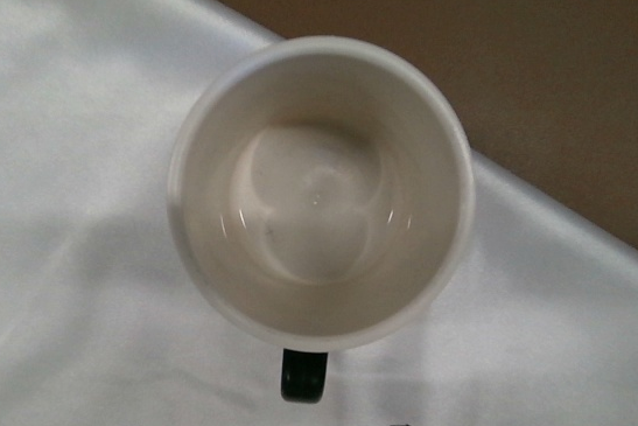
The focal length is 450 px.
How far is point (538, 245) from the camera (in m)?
0.215
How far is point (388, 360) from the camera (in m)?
0.227
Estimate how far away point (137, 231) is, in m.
0.222
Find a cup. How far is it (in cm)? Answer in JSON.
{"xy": [322, 182], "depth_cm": 21.5}
